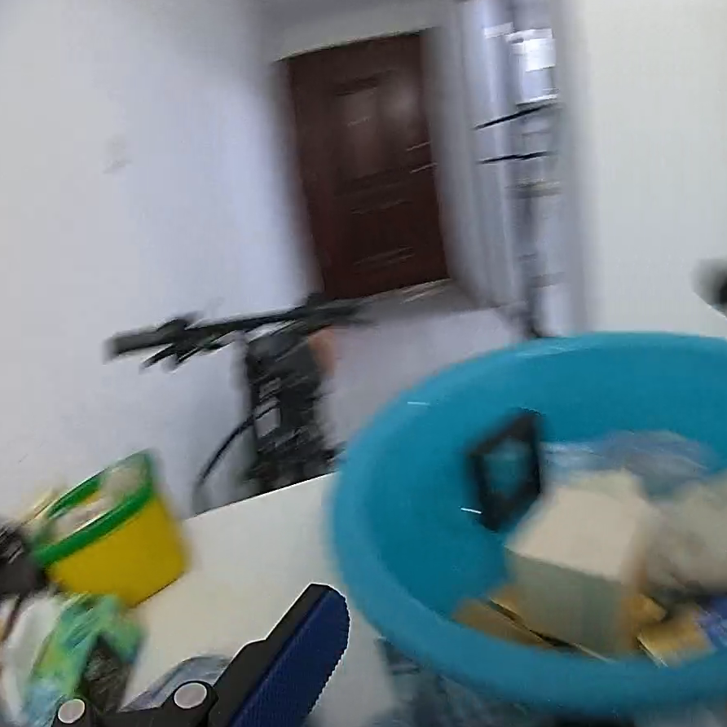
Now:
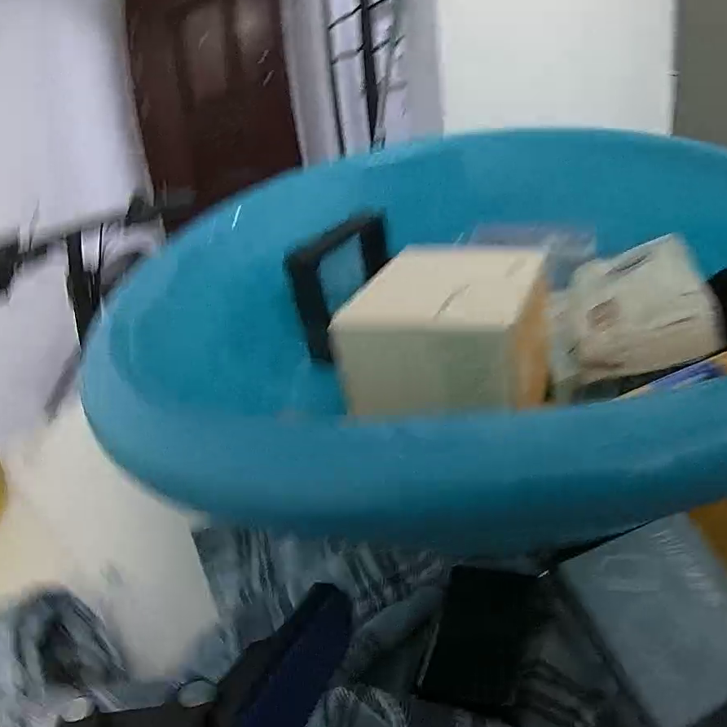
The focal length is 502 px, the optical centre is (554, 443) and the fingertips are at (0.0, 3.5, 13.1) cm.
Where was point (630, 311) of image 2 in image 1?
[709, 545]
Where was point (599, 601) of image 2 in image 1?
out of view
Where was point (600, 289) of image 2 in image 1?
[692, 518]
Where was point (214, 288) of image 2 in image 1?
[412, 469]
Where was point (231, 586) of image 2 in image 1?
[410, 685]
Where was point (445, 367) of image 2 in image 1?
[579, 591]
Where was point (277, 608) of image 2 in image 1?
[442, 706]
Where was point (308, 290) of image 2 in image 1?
[474, 472]
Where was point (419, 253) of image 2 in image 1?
[565, 489]
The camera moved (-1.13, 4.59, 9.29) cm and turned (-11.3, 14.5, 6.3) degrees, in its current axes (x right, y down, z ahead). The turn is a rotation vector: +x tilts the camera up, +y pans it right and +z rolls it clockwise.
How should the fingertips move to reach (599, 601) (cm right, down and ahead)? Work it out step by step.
Match in image 1: out of view, so can't triangulate
Depth ≈ 14.3 cm
Right of the camera ≈ 1.3 cm
Down from the camera ≈ 4.7 cm
Offset = (right, down, depth) - fingertips = (1.3, 4.7, 14.3) - (0.0, 3.5, 13.1) = (1.3, 1.2, 1.2) cm
Would closing now pinch that exact spot? maybe
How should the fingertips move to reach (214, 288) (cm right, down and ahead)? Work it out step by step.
Match in image 1: (412, 469)
Lens distortion: too large to triangulate
Depth ≈ 19.4 cm
Right of the camera ≈ -16.5 cm
Down from the camera ≈ -7.5 cm
Offset = (right, down, depth) - fingertips = (-16.5, -7.5, 19.4) - (0.0, 3.5, 13.1) = (-16.5, -11.0, 6.3) cm
Would closing now pinch that exact spot? no
